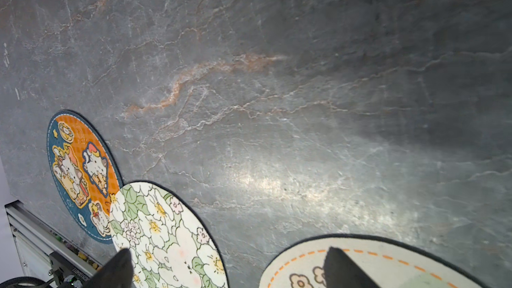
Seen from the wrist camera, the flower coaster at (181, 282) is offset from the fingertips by 2.0 in left.
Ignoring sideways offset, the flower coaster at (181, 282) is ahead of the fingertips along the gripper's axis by 3.8 in.
